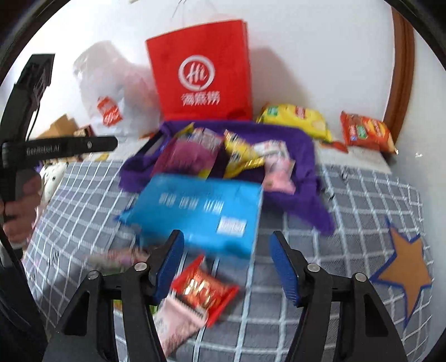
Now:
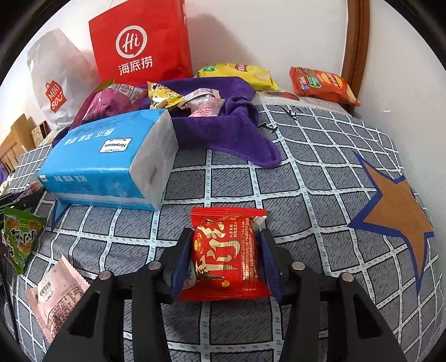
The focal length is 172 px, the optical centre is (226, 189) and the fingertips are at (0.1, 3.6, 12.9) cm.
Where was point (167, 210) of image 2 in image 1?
[258, 267]
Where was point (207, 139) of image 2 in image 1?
[285, 208]
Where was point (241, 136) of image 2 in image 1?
[310, 210]
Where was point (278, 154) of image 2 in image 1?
[333, 225]
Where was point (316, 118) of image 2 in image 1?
[362, 181]
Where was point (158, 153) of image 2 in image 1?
[257, 227]
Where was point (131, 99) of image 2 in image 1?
[213, 154]
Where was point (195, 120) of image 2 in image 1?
[279, 196]
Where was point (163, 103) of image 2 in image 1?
[243, 161]
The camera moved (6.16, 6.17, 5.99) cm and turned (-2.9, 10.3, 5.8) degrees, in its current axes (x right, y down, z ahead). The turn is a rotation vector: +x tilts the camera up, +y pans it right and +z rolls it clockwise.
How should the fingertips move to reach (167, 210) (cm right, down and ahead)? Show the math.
Match in image 1: (258, 267)
Lens distortion: too large to triangulate
Depth by eye ≈ 13.7 cm
Right of the camera ≈ -5.0 cm
Down from the camera ≈ 1.8 cm
Offset = (right, down, depth) - fingertips = (-5.0, 1.8, 13.7) - (0.1, 3.6, 12.9) = (-5.1, -1.8, 0.8) cm
Would closing now pinch that exact spot? no
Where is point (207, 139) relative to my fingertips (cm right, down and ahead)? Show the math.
Match in image 1: (285, 208)
Lens distortion: small
Corrected for the turn = (285, 208) rotated by (2.9, -10.3, -5.8) degrees = (253, 194)
Parallax in y = 194 - 139 = 55 px
Pixels from centre = 194 - 189 = 5 px
Depth = (focal length · move down - pixels from centre · move ahead) / parallax = (172 · 6.17 - 5 · 5.99) / 55 = (1061.24 - 29.95) / 55 = 1031.29 / 55 = 18.8 cm
Right of the camera ≈ -2.1 cm
Down from the camera ≈ -5.6 cm
Offset = (right, down, depth) - fingertips = (-2.1, -5.6, 18.8) - (0.1, 3.6, 12.9) = (-2.2, -9.2, 5.9) cm
Would closing now pinch that exact spot? no
